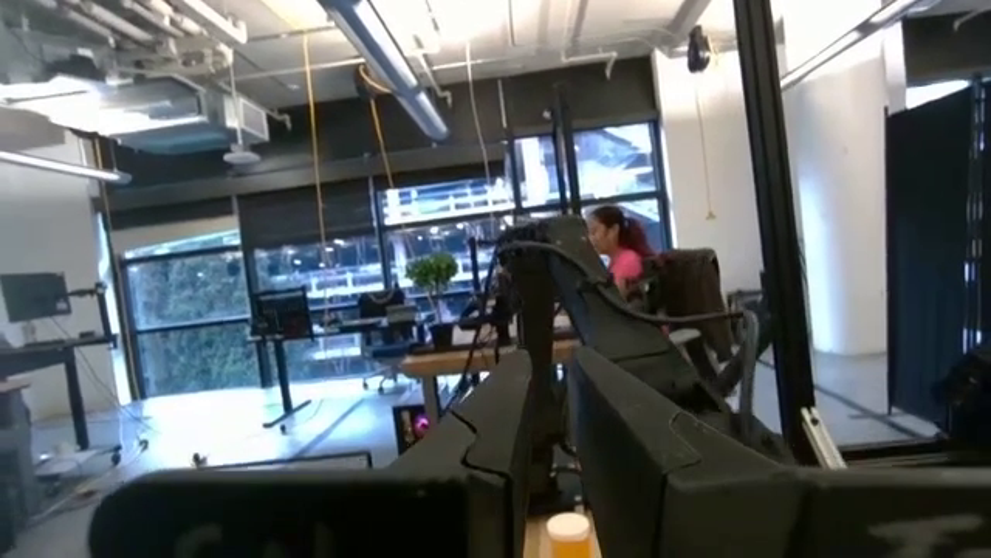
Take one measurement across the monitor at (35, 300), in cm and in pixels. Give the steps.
Physical size ≈ 31.3 cm
Edges: (34, 273), (36, 317)
Apparent size = √((36 − 34)² + (317 − 273)²) = 44 px
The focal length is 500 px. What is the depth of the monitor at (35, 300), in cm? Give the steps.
Distance = focal length × physical size / apparent size = 500 × 31.3 / 44 = 355.7 cm
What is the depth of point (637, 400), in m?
0.078
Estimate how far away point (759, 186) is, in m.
0.672
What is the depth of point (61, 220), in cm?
417.9
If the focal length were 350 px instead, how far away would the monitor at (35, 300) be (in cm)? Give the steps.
Distance = focal length × physical size / apparent size = 350 × 31.3 / 44 = 249.0 cm
